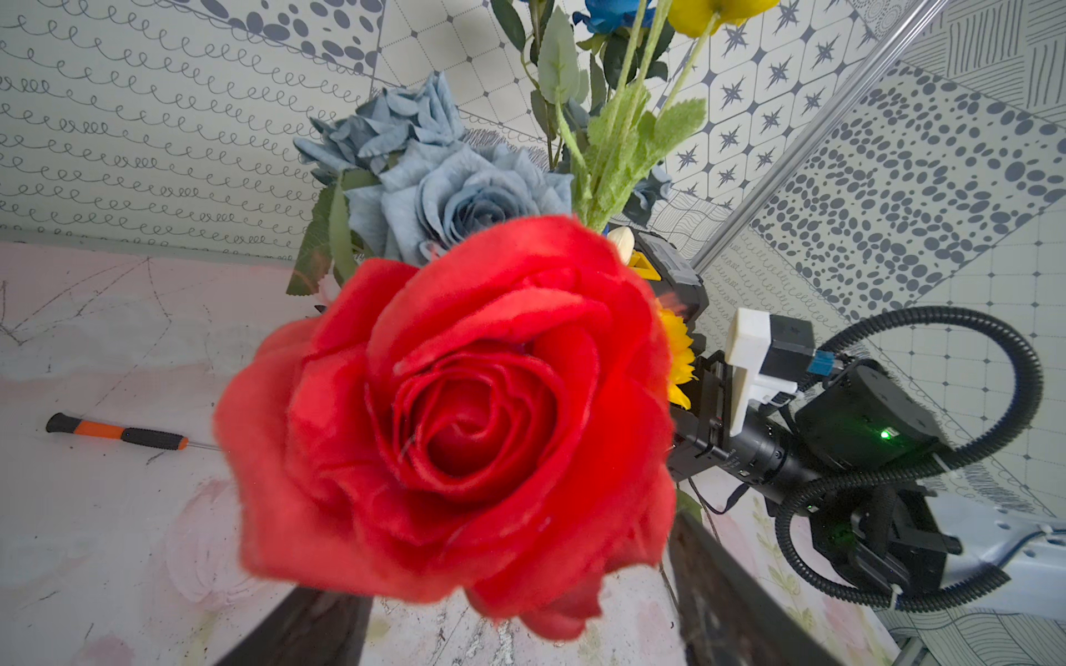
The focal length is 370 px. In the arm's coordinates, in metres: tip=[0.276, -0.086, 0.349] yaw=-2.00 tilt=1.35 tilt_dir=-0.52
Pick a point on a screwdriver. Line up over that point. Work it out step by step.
Screwdriver: at (161, 440)
Where the gripper would land: below the picture
Offset right in the picture ≈ -0.228 m
Offset up in the picture ≈ 0.156 m
Picture right, in the arm's axes = (cos(yaw), sin(yaw)) = (cos(-2.00), sin(-2.00)) = (-0.416, -0.909)
Picture up, in the arm's axes = (-sin(yaw), cos(yaw)) = (0.909, -0.416)
Move = offset right × picture right + offset up × picture up = -0.228 × (-0.416, -0.909) + 0.156 × (0.909, -0.416) = (0.237, 0.142) m
Target = tip + move = (0.276, -0.086) + (0.237, 0.142) = (0.513, 0.056) m
Distance to move = √(0.237² + 0.142²) = 0.276 m
Lined up before the move (within 0.02 m)? 0.276 ≥ 0.02, so no
